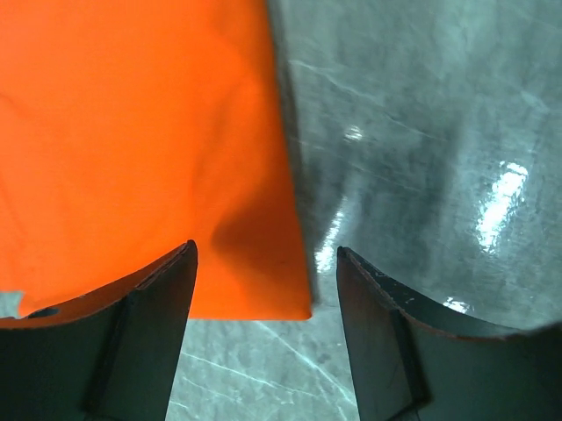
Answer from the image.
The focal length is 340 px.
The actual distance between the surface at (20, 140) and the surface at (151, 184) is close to 9.1 cm.
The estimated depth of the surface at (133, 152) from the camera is 18.1 cm.
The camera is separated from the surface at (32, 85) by 18.9 cm.
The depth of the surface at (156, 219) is 18.9 cm.
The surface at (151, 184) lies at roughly 18.4 cm from the camera.
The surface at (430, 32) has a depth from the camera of 13.1 cm.
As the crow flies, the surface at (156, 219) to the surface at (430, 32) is 15.7 cm.
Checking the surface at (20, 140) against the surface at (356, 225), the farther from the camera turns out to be the surface at (20, 140).
